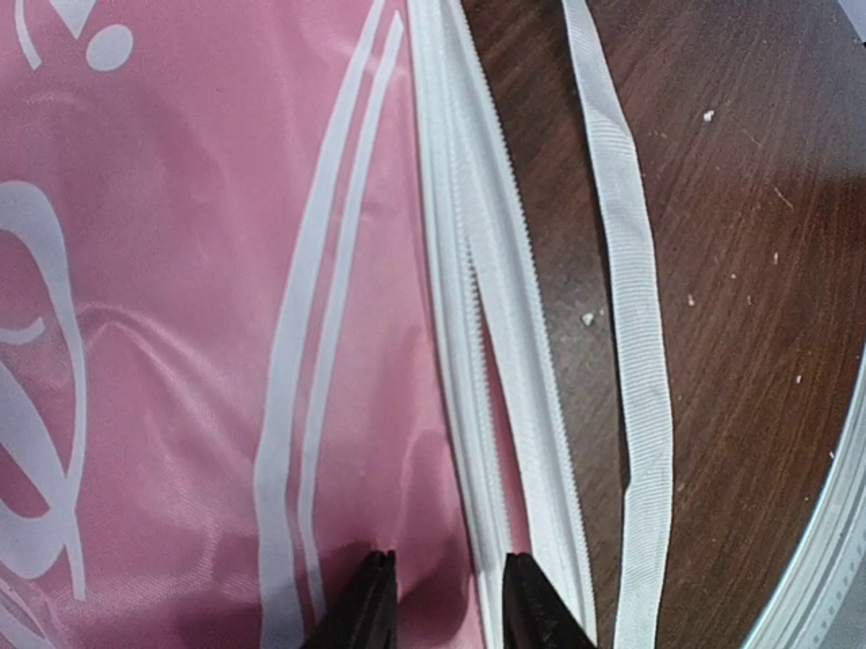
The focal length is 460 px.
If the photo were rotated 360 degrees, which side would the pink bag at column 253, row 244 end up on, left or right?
Left

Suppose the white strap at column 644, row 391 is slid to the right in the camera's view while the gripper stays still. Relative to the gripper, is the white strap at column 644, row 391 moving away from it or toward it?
Away from it

